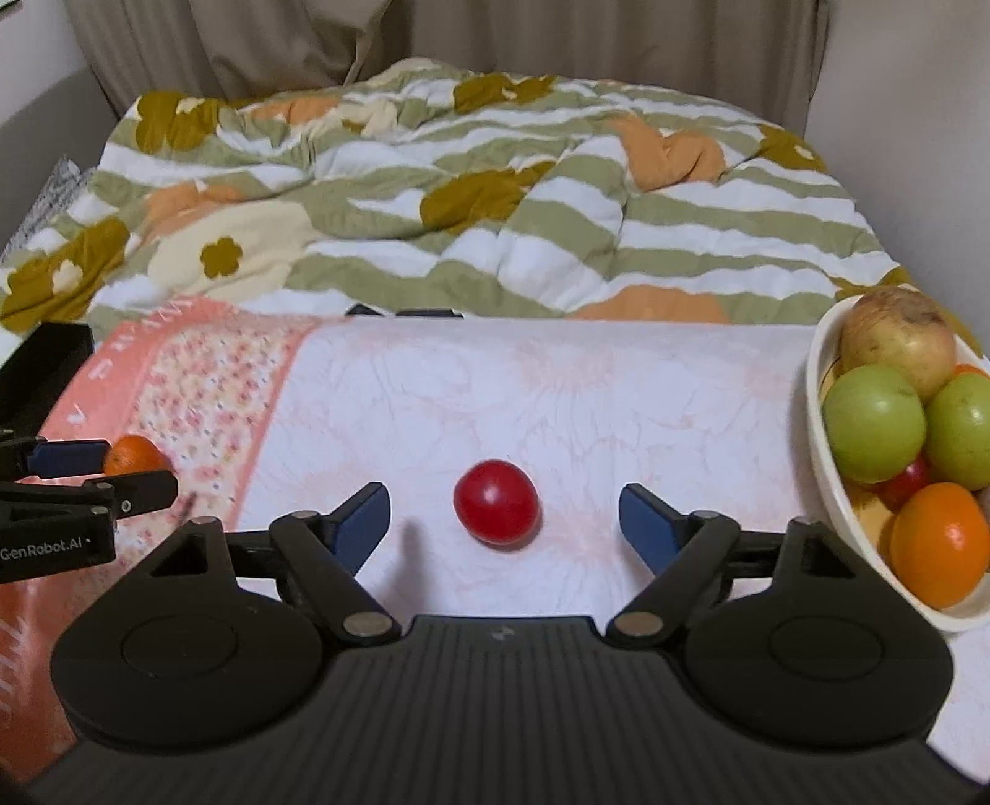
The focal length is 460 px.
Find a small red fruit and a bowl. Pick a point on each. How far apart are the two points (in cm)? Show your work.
Small red fruit: at (495, 502), depth ~ 16.6 cm
Bowl: at (833, 514), depth ~ 15.1 cm
Gap across the image ~ 14.1 cm
Depth gap = 16.6 - 15.1 = 1.5 cm
Straight-line distance = sqrt(gap across the image**2 + depth gap**2) = sqrt(14.1**2 + 1.5**2) = 14.2 cm
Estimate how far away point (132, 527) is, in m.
0.18
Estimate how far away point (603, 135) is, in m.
0.65
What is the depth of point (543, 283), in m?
0.49
